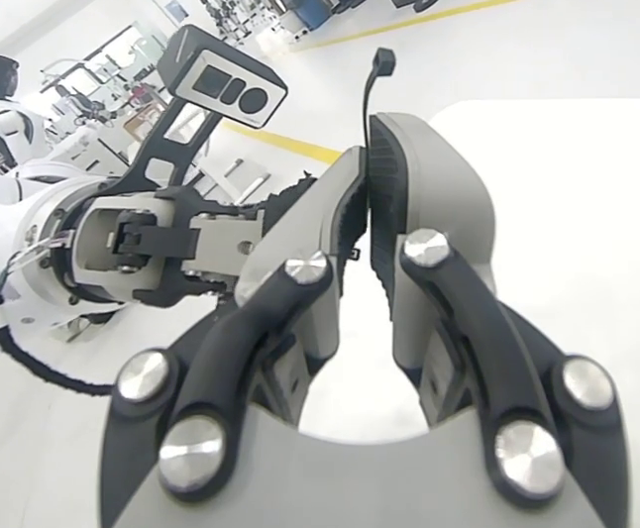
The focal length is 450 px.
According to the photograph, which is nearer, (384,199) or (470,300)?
(470,300)

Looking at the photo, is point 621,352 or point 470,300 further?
point 621,352

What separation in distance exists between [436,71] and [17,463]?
2.833 meters

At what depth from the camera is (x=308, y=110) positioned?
3230 millimetres

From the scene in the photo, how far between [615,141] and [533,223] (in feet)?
0.394

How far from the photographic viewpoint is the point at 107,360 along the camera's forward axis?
2.650 metres

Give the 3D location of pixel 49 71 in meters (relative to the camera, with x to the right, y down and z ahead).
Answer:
(-3.547, -2.550, 5.696)

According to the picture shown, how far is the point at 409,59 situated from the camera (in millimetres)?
2649

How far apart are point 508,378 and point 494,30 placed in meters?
2.640

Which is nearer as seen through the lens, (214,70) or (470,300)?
(470,300)

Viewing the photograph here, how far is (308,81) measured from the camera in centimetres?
369.0

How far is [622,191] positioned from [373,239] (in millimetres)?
354

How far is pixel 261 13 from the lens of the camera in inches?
207.76

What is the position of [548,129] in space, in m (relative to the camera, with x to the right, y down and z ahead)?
(0.267, -0.155, 0.468)

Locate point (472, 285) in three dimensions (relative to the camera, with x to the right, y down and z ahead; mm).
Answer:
(28, 3, 83)

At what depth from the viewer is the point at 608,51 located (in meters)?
1.483

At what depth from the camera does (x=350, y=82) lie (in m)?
3.056

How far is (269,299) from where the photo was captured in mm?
86

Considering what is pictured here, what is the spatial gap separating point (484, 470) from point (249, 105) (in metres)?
0.243

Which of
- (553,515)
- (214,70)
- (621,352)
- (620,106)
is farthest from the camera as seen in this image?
(620,106)

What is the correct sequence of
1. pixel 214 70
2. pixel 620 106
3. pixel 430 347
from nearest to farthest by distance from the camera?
1. pixel 430 347
2. pixel 214 70
3. pixel 620 106

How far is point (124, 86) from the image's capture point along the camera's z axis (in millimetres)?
5750
